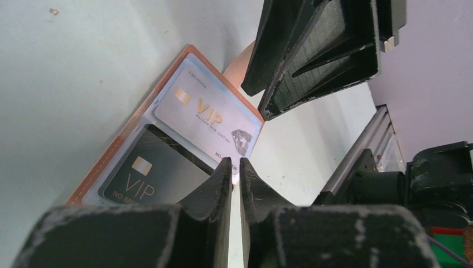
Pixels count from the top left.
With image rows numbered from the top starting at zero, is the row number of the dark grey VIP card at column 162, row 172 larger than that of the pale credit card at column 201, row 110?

yes

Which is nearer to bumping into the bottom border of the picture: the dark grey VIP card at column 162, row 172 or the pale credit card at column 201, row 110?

the dark grey VIP card

